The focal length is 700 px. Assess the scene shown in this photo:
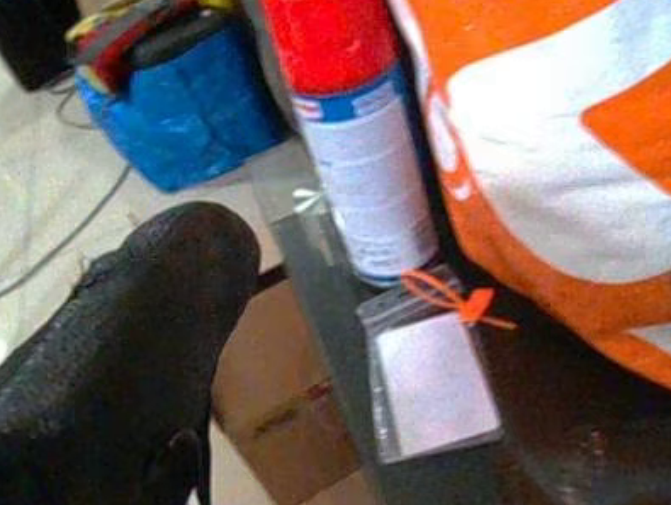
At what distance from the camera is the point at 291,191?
574mm

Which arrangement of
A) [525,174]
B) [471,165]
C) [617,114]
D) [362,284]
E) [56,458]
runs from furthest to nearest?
1. [362,284]
2. [471,165]
3. [525,174]
4. [617,114]
5. [56,458]

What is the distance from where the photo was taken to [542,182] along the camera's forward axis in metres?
0.269

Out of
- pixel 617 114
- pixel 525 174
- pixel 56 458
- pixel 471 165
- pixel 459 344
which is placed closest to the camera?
pixel 56 458

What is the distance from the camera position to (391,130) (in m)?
0.356

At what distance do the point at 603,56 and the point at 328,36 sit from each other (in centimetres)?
14.1

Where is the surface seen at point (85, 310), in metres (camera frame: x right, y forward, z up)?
(-0.025, 0.072, -0.006)

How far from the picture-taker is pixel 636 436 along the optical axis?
0.334 m

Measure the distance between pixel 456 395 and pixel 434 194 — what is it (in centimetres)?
12.1

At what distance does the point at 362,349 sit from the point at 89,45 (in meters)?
1.216

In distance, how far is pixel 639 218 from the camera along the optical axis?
260mm

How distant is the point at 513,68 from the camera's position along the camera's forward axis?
24.3 cm

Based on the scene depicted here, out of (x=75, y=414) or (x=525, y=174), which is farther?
(x=525, y=174)

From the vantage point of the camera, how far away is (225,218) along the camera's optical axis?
3.85 inches

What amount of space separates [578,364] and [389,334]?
108 millimetres

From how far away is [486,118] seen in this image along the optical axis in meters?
0.272

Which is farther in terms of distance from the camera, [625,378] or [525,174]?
[625,378]

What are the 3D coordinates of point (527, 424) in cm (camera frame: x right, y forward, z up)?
(9.9, 35.4, -8.8)

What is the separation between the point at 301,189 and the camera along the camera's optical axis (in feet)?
1.847

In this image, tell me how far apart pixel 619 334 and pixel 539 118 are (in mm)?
130

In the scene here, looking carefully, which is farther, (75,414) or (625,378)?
(625,378)

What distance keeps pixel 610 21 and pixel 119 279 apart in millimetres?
193

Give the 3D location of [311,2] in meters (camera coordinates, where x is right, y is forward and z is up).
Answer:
(-0.011, 0.310, 0.114)
